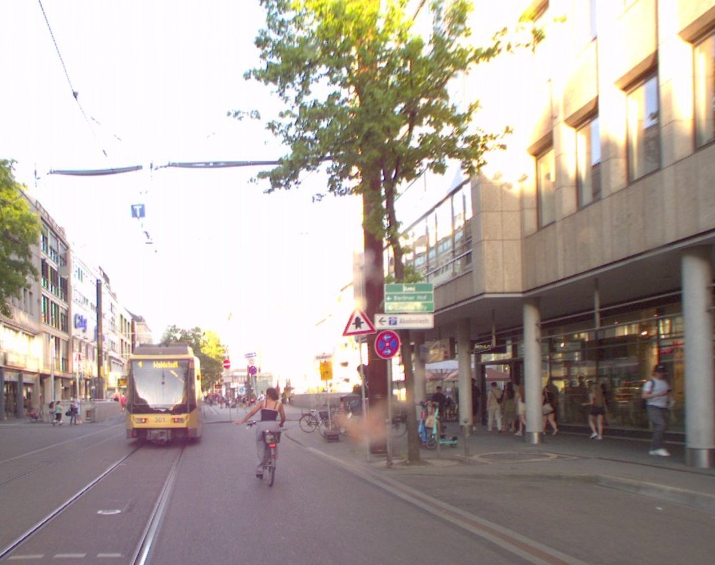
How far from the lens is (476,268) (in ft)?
59.9

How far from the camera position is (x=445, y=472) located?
1221 cm

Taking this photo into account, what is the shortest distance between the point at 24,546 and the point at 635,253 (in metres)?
12.1

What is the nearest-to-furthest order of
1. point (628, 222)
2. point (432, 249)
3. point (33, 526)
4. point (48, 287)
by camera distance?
point (33, 526), point (628, 222), point (432, 249), point (48, 287)

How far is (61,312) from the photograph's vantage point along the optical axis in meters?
61.2

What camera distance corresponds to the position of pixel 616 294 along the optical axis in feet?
61.0

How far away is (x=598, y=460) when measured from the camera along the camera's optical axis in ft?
45.5

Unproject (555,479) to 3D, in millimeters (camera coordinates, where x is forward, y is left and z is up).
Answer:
(11275, -3172, -3303)

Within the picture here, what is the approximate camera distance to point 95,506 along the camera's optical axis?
824 cm

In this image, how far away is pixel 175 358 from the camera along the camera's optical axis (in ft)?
63.7

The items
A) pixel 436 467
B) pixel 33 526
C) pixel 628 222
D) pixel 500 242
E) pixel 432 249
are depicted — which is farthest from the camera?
pixel 432 249

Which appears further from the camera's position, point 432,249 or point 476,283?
point 432,249

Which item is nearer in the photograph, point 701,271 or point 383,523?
point 383,523

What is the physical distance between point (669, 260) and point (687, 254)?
124 cm

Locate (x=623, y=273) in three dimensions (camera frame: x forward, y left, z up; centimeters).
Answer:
(1544, -537, 2)

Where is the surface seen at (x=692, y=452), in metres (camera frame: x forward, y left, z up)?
(12.40, -5.63, -3.03)

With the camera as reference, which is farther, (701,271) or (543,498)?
(701,271)

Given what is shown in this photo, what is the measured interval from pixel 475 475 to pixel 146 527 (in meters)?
6.75

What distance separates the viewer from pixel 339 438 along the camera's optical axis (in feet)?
72.1

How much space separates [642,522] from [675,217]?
6.57 meters

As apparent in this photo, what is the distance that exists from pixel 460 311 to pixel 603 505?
11621 mm

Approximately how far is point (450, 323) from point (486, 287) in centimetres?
630

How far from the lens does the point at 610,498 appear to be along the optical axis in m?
9.60
